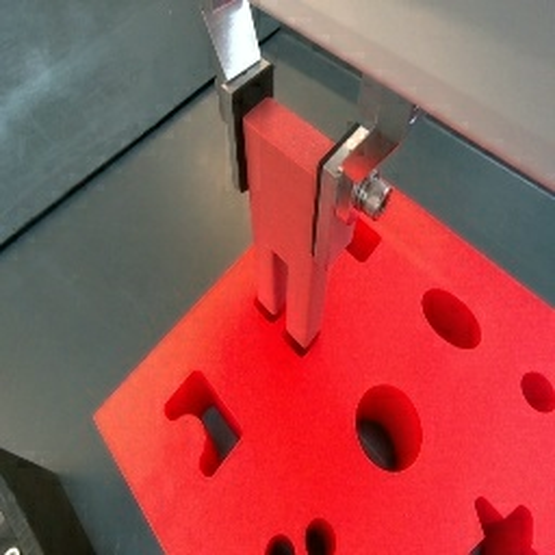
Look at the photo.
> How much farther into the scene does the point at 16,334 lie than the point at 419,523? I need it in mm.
105
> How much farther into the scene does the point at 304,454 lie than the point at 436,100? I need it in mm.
105
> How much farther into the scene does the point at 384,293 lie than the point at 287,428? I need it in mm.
33
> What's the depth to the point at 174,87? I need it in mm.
375
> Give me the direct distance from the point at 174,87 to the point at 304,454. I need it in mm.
328
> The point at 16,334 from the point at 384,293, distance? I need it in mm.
281
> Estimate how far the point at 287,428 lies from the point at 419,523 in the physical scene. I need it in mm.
72
